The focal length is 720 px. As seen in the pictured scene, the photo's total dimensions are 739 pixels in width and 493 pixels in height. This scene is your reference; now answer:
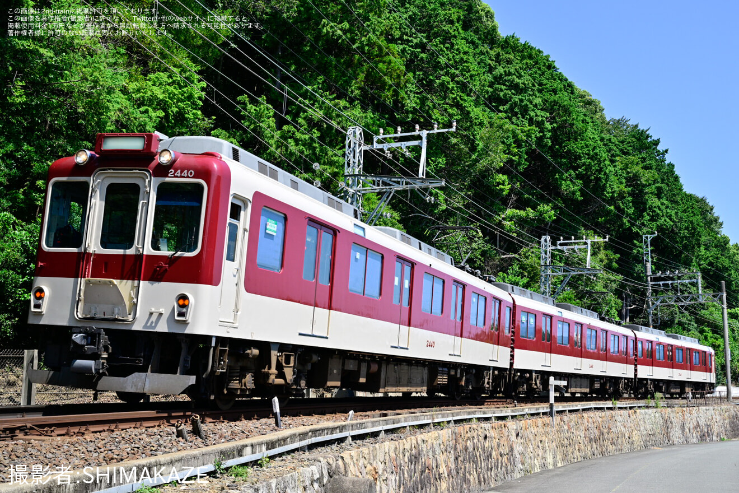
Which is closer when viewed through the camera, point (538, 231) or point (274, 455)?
point (274, 455)

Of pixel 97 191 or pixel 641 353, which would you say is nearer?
pixel 97 191

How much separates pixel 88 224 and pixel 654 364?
3086 centimetres

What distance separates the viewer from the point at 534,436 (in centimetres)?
1764

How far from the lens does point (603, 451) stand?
76.9ft

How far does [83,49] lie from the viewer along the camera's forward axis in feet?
56.1

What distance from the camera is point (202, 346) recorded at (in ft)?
28.8

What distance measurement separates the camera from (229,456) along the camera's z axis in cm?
616

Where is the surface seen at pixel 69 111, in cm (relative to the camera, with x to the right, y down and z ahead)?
(-689, -309, 1653)

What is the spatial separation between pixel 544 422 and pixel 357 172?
8583 millimetres

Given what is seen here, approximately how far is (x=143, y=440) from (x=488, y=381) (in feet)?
46.9

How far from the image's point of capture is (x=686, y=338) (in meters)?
39.3

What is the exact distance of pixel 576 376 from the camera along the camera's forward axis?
87.5 feet

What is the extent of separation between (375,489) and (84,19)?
1303cm

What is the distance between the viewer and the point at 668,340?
35.9 m

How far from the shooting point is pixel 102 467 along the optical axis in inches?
184

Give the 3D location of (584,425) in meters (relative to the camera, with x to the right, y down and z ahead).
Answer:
(6.48, 5.38, 21.70)

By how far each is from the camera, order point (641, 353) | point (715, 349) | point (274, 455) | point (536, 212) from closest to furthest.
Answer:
point (274, 455), point (641, 353), point (536, 212), point (715, 349)

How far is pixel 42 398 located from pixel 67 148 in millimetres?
6198

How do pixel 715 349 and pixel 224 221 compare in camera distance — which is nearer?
pixel 224 221

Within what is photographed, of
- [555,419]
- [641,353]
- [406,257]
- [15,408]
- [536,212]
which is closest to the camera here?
[15,408]

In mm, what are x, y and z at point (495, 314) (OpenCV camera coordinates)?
(3350, 1813, 19219)

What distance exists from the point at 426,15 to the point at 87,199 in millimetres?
33140
